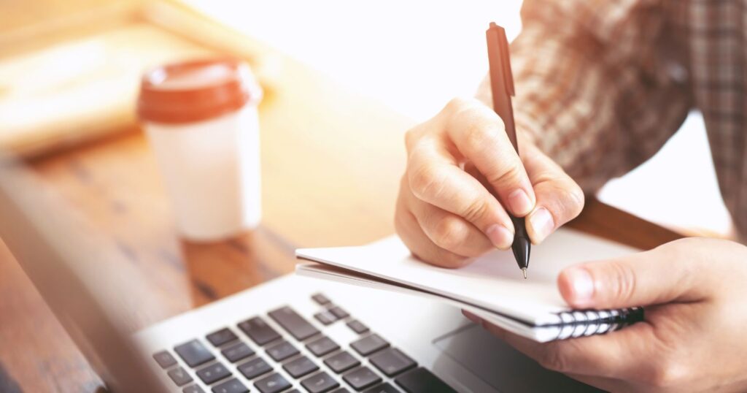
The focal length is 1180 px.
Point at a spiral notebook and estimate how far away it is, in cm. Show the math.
Position in the image: (484, 283)
Edges: (296, 253), (643, 310)
Size in the image = sqrt((643 - 296)^2 + (310 - 253)^2) = 352 px
Actual size: about 17.1 cm
Depth = focal length * actual size / size in the image = 1180 * 17.1 / 352 = 57.3 cm
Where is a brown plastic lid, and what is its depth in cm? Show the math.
Position in the image: (195, 90)
Edges: (137, 100), (255, 81)
Size in the image = sqrt((255 - 137)^2 + (100 - 81)^2) = 120 px
Actual size: about 7.9 cm
Depth = focal length * actual size / size in the image = 1180 * 7.9 / 120 = 77.7 cm
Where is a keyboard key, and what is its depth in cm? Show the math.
Position in the image: (293, 323)
Edges: (273, 310), (314, 334)
Size in the image = sqrt((314 - 273)^2 + (334 - 310)^2) = 48 px
Actual size: about 2.7 cm
Depth = focal length * actual size / size in the image = 1180 * 2.7 / 48 = 66.4 cm
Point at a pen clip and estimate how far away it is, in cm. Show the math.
Position in the image: (502, 56)
Edges: (494, 22), (511, 95)
Size in the image = sqrt((511 - 494)^2 + (95 - 22)^2) = 75 px
Actual size: about 4.1 cm
Depth = focal length * actual size / size in the image = 1180 * 4.1 / 75 = 64.5 cm
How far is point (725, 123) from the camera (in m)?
0.932
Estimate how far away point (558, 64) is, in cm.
88.0
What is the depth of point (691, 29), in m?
0.906
